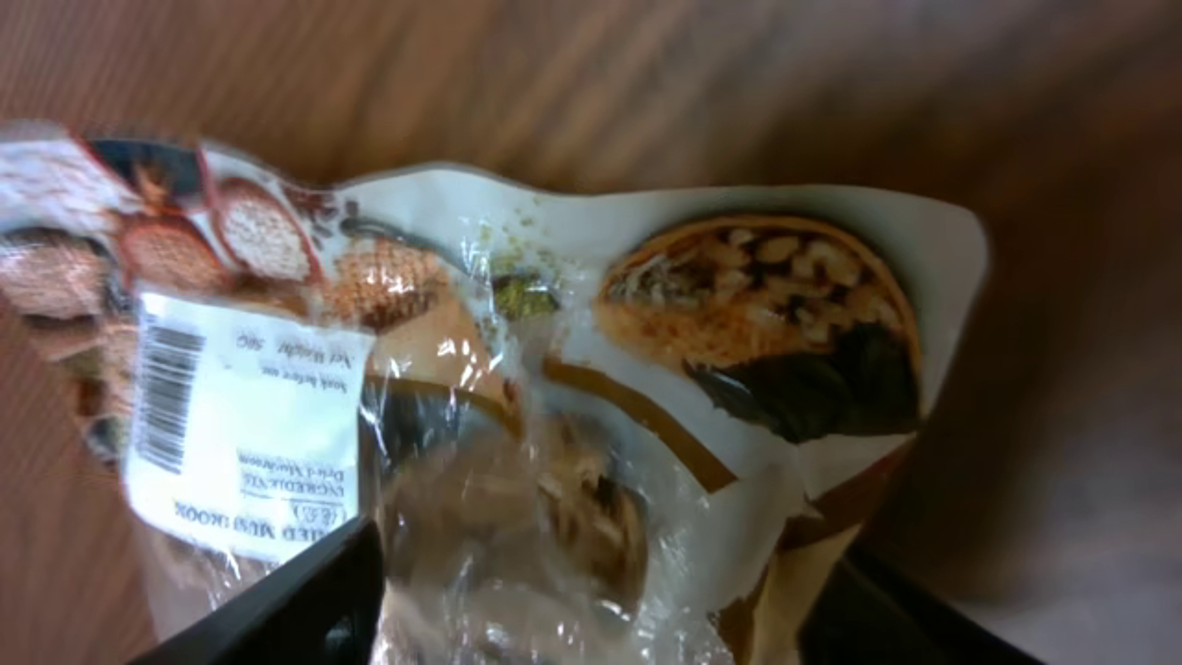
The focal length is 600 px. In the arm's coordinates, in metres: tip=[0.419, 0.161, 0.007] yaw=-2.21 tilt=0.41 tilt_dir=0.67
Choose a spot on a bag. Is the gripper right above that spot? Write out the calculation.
Bag: at (610, 370)
Spot straight below the gripper: (583, 549)
Offset right in the image ≈ 0.003 m
Offset up in the image ≈ 0.030 m
Image right, in the arm's axes = (cos(yaw), sin(yaw)) = (cos(-2.21), sin(-2.21)) = (-0.597, -0.803)
Image up, in the arm's axes = (-sin(yaw), cos(yaw)) = (0.803, -0.597)
Move = offset right · image right + offset up · image up = 0.003 · (-0.597, -0.803) + 0.030 · (0.803, -0.597) = (0.022, -0.020) m
Target = tip + move = (0.419, 0.161) + (0.022, -0.020) = (0.441, 0.141) m
Distance to move = √(0.022² + (-0.020)²) = 0.030 m
Lined up (within 0.02 m)? 0.030 ≥ 0.02, so no
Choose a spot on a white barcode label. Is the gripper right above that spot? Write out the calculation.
White barcode label: at (228, 416)
Spot straight below the gripper: (583, 549)
Offset right in the image ≈ -0.077 m
Offset up in the image ≈ 0.009 m
Image right, in the arm's axes = (cos(yaw), sin(yaw)) = (cos(-2.21), sin(-2.21)) = (-0.597, -0.803)
Image up, in the arm's axes = (-sin(yaw), cos(yaw)) = (0.803, -0.597)
Move = offset right · image right + offset up · image up = -0.077 · (-0.597, -0.803) + 0.009 · (0.803, -0.597) = (0.053, 0.056) m
Target = tip + move = (0.419, 0.161) + (0.053, 0.056) = (0.472, 0.217) m
Distance to move = √(0.053² + 0.056²) = 0.077 m
Lined up (within 0.02 m)? 0.077 ≥ 0.02, so no
